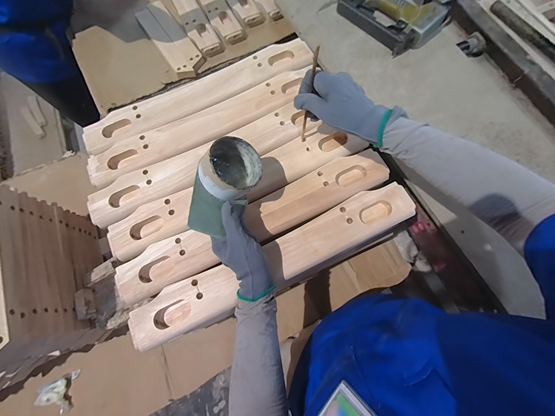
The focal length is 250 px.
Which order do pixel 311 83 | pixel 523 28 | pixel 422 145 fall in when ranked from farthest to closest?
pixel 523 28, pixel 311 83, pixel 422 145

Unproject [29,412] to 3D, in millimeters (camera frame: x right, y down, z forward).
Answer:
(-741, 611, 736)

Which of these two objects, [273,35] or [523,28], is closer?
[523,28]

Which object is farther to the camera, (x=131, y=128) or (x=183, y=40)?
(x=183, y=40)

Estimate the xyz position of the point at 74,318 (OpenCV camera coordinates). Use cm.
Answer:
(-39.8, 21.6, 48.4)

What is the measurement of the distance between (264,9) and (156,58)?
0.35 metres

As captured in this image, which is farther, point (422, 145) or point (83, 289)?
point (83, 289)

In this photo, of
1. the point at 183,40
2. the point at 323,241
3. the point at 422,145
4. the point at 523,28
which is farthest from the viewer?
the point at 183,40

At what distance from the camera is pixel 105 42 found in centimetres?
75.0

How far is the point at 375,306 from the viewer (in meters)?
0.42

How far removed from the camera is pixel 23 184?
0.73 meters

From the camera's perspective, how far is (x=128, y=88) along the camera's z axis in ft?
2.26

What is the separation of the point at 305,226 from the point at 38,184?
32.90 inches

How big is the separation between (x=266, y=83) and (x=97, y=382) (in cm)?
83.4

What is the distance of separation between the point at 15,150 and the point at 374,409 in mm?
2476

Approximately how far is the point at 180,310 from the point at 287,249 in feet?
0.66

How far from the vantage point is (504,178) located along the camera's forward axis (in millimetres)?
276

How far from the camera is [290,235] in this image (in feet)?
1.33

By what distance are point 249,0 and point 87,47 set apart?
0.51 meters

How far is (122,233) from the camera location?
1.384 feet

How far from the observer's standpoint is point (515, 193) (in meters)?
0.27

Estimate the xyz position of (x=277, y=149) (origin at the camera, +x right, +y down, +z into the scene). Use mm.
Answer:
(0, -108, 456)

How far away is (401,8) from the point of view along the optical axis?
0.53 m
